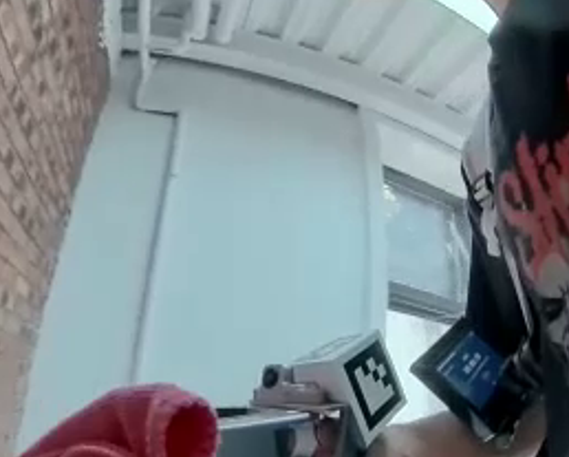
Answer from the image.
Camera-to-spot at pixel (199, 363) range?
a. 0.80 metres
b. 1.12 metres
b
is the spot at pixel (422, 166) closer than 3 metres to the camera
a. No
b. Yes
b
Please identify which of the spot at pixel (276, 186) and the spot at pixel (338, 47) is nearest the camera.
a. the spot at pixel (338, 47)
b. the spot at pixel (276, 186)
b
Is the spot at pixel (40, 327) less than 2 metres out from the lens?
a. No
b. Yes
b
